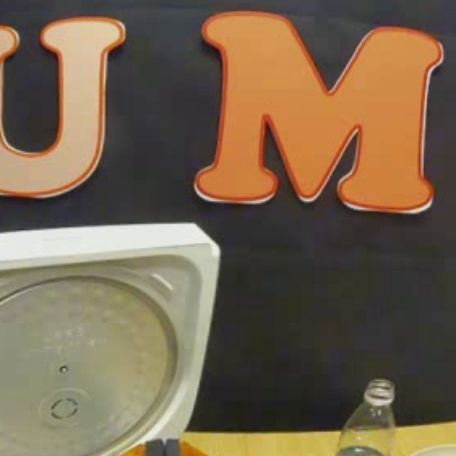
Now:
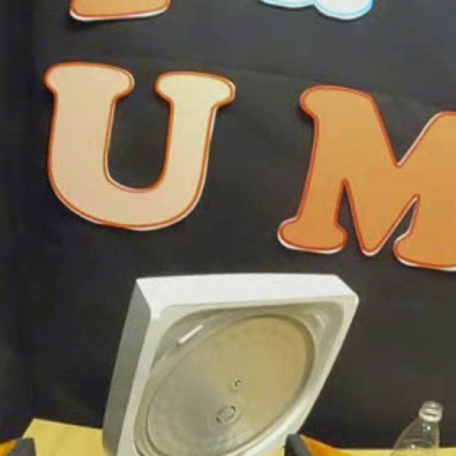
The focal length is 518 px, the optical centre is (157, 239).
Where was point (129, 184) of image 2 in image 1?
[26, 147]
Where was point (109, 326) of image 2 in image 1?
hidden
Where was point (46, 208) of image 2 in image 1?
out of view
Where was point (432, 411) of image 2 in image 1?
[381, 392]
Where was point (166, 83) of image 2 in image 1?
[51, 34]
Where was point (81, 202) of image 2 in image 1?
out of view
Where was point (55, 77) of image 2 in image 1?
out of view
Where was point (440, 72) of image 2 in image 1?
out of view
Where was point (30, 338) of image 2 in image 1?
out of view
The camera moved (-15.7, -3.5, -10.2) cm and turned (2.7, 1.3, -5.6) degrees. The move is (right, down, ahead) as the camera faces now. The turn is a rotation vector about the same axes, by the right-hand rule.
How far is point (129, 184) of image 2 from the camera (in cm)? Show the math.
Same point in image 1: (26, 147)
Lens distortion: too large to triangulate
Depth: about 88.1 cm
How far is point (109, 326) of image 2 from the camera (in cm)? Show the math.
Same point in image 1: hidden, so can't triangulate
Depth: about 95.0 cm
